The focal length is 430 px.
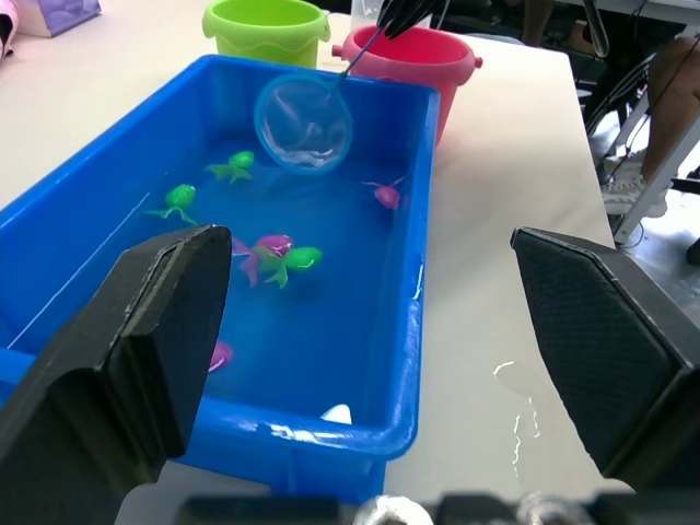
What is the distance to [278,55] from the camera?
14.02 inches

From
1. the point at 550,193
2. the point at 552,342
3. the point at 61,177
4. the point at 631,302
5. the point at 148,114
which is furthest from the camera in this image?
the point at 550,193

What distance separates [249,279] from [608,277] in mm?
197

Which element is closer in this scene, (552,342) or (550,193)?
(552,342)

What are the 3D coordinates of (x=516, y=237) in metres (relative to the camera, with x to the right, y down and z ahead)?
(0.040, -0.005, 0.100)

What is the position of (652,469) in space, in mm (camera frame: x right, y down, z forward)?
(44, 30, 60)

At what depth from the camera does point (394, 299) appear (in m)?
0.17

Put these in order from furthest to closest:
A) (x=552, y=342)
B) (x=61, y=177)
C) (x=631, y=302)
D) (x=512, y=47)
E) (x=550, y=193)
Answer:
(x=512, y=47)
(x=550, y=193)
(x=61, y=177)
(x=552, y=342)
(x=631, y=302)

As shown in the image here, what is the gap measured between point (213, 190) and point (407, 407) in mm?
234

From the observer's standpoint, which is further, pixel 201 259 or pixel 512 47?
pixel 512 47

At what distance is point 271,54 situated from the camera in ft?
1.16

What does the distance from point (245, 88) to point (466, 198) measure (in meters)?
0.20

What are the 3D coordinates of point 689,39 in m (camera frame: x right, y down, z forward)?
(0.866, -0.554, 1.063)

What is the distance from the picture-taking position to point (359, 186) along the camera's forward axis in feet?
1.04

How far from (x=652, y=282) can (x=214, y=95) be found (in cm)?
33.0

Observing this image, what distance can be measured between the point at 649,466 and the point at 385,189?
0.26 meters

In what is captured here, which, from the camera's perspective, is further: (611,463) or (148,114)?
(148,114)

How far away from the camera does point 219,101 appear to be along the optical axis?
0.33 m

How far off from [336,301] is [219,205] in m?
0.12

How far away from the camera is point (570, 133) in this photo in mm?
454

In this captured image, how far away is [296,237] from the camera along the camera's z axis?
269 millimetres

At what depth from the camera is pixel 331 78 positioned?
31.2 centimetres

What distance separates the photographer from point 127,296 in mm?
61
